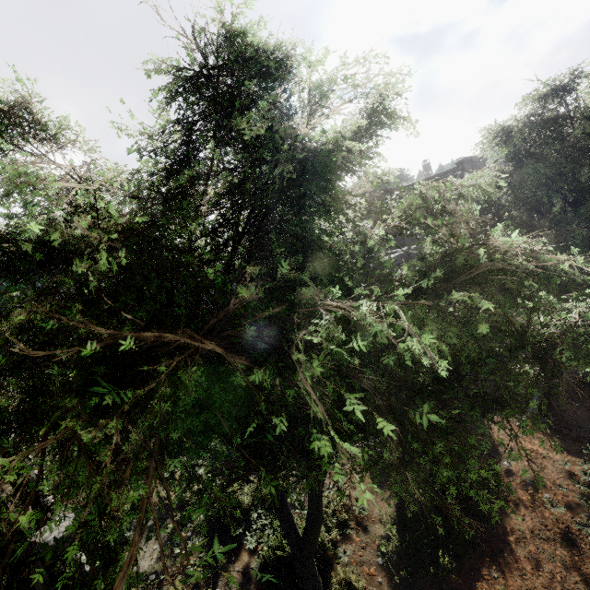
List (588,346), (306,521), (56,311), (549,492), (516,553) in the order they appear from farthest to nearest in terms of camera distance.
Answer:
(549,492), (516,553), (306,521), (588,346), (56,311)

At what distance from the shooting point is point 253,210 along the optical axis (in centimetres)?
378

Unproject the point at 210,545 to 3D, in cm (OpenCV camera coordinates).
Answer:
(-200, 592, 698)

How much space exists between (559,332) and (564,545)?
5.49 metres

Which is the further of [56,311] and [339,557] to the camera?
[339,557]

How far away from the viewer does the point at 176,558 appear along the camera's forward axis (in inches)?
272

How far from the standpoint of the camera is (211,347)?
1.36 m

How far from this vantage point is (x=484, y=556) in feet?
19.3

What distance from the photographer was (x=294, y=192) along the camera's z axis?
3520 mm

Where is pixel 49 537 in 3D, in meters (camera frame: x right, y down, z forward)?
(-4.54, 4.49, 5.45)

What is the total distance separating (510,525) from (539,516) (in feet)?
2.06

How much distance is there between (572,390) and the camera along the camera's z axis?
8938 mm

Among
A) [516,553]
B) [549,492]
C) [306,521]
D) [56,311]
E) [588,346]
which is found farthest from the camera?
[549,492]

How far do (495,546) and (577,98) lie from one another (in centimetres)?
957

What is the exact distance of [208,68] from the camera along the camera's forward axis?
311 cm

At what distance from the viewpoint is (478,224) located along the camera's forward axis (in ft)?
28.3

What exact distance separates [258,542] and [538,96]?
12.1m

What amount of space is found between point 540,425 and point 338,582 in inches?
218

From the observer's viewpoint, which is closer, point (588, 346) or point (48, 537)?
point (588, 346)

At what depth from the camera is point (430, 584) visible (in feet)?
18.3

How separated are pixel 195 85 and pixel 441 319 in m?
3.46

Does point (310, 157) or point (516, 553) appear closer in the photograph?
point (310, 157)

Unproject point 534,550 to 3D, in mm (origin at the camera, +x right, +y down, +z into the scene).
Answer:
(4609, 4929, 5684)
